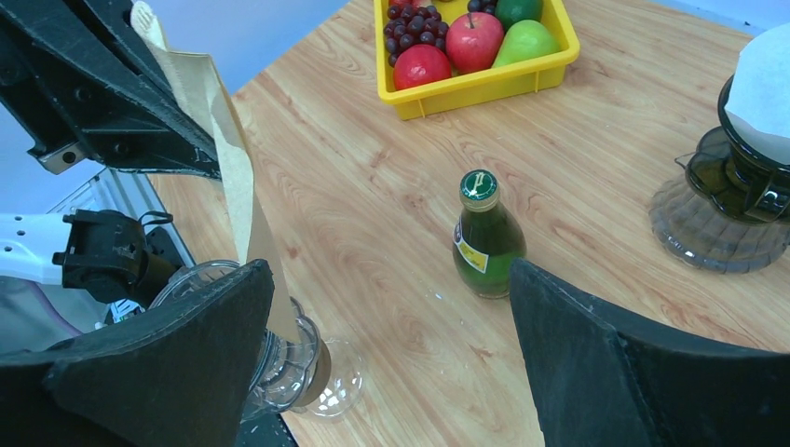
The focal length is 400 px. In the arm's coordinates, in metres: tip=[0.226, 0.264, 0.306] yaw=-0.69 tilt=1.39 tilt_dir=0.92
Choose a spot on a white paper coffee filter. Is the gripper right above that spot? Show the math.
White paper coffee filter: pixel (758, 102)
Spot straight below the gripper: (459, 379)
Gap right in the image ≈ 0.212 m
Gap up in the image ≈ 0.120 m
Image right, in the arm's axes = (cos(yaw), sin(yaw)) = (cos(-0.69), sin(-0.69)) = (0.771, -0.637)
Image up, in the arm's axes = (-sin(yaw), cos(yaw)) = (0.637, 0.771)
Move = gap right × image right + gap up × image up = 0.212 × (0.771, -0.637) + 0.120 × (0.637, 0.771) = (0.240, -0.043) m
Target = tip + move = (0.226, 0.264) + (0.240, -0.043) = (0.466, 0.221) m
Length of the move = √(0.240² + (-0.043)²) = 0.244 m
Lined up (within 0.02 m)? 0.244 ≥ 0.02, so no
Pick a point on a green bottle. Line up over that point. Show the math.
Green bottle: pixel (486, 235)
Spot straight below the gripper: (459, 379)
Gap right in the image ≈ 0.043 m
Gap up in the image ≈ 0.086 m
Image right, in the arm's axes = (cos(yaw), sin(yaw)) = (cos(-0.69), sin(-0.69)) = (0.771, -0.637)
Image up, in the arm's axes = (-sin(yaw), cos(yaw)) = (0.637, 0.771)
Move = gap right × image right + gap up × image up = 0.043 × (0.771, -0.637) + 0.086 × (0.637, 0.771) = (0.088, 0.039) m
Target = tip + move = (0.226, 0.264) + (0.088, 0.039) = (0.314, 0.303) m
Length of the move = √(0.088² + 0.039²) = 0.096 m
Lined up before moving (within 0.02 m)? 0.096 ≥ 0.02, so no
